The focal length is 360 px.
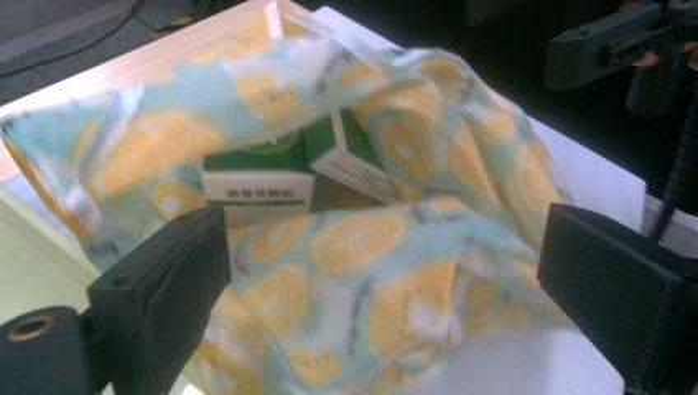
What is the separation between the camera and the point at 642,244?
7.0cm

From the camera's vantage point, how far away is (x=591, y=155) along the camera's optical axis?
0.459 meters

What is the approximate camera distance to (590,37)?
7.47 inches

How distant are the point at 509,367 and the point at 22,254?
14.65 inches

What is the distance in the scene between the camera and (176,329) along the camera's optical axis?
0.068 m

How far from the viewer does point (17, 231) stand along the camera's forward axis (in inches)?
10.16

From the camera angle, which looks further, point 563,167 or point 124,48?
point 124,48

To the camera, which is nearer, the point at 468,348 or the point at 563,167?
the point at 468,348

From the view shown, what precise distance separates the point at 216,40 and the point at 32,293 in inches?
14.07

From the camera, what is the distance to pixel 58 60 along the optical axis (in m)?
1.259

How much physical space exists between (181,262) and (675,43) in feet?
0.863

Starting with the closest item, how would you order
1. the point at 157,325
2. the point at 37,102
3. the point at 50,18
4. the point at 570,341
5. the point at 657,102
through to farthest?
the point at 157,325, the point at 657,102, the point at 570,341, the point at 37,102, the point at 50,18

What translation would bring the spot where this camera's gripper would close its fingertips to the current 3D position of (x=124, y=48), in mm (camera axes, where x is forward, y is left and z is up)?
(1252, 877, 583)

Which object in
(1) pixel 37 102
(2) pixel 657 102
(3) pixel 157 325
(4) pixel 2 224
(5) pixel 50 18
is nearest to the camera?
(3) pixel 157 325

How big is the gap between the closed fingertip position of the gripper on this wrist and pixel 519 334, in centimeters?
25.2

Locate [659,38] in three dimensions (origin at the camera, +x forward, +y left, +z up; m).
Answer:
(0.191, -0.166, 0.085)

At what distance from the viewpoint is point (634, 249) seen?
6.8cm

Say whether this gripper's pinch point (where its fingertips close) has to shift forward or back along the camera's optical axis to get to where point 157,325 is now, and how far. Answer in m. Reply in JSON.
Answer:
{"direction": "back", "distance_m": 0.053}

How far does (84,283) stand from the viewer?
24.3 cm

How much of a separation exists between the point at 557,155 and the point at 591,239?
424 millimetres

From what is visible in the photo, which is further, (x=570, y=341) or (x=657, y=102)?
(x=570, y=341)

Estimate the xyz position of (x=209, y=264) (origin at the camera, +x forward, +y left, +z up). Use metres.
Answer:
(0.082, 0.032, -0.015)

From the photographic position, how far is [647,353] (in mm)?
64

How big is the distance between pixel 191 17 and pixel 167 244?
179.8cm

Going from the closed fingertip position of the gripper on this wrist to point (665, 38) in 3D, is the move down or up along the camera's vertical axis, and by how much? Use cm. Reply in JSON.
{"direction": "up", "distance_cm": 9.3}

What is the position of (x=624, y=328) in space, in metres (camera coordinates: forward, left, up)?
(0.069, -0.054, -0.026)
